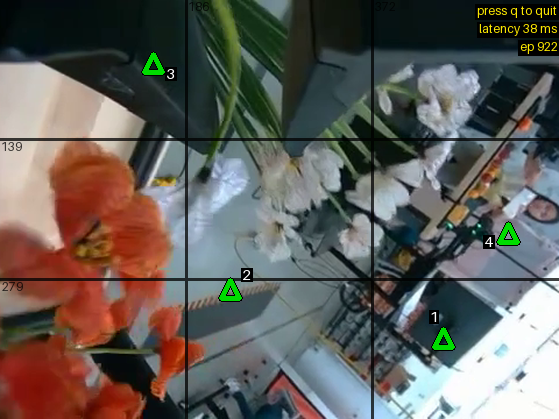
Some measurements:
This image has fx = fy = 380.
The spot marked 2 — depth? Approx. 293cm
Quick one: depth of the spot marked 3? Approx. 6cm
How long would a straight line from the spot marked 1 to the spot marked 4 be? Approx. 151cm
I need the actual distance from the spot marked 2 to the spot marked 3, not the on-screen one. Approx. 296cm
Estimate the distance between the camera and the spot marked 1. Approx. 293cm
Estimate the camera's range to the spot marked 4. Approx. 374cm
